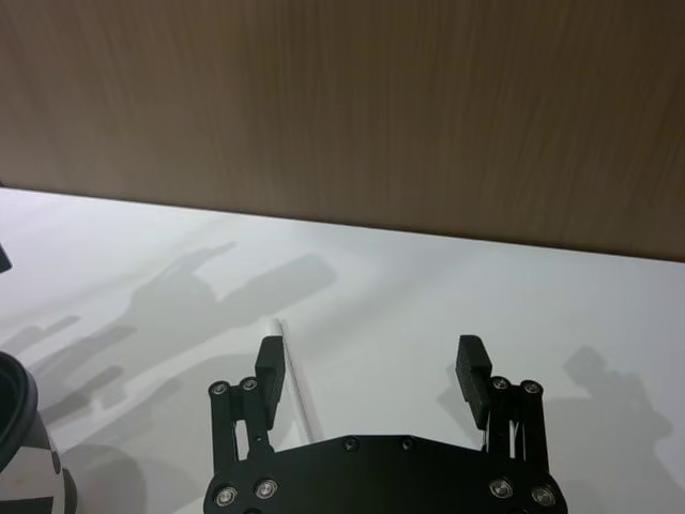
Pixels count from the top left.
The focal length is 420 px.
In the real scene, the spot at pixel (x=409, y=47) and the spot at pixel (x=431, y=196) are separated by 13.4 cm, point to point.
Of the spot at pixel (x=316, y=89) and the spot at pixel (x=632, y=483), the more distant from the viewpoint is the spot at pixel (x=316, y=89).
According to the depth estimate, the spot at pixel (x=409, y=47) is 33.0 cm from the camera.
